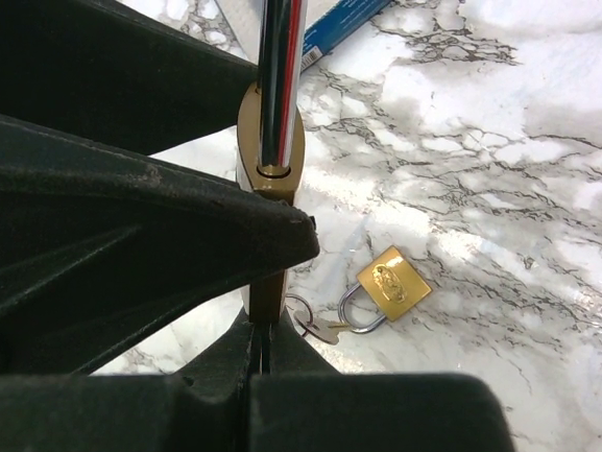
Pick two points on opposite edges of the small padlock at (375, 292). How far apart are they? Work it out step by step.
Real span ≈ 3.6 cm
Endpoints: (359, 272), (397, 318)
Apparent span = √((397 - 359)² + (318 - 272)²) = 60 px
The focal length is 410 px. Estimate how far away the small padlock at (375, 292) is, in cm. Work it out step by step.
Distance = focal length × real span / apparent span = 410 × 3.6 / 60 = 24.6 cm
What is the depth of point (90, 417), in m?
0.032
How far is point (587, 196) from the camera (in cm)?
21.5
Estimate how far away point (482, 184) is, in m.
0.240
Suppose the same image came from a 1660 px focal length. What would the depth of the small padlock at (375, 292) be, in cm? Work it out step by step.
Distance = focal length × real span / apparent span = 1660 × 3.6 / 60 = 99.6 cm
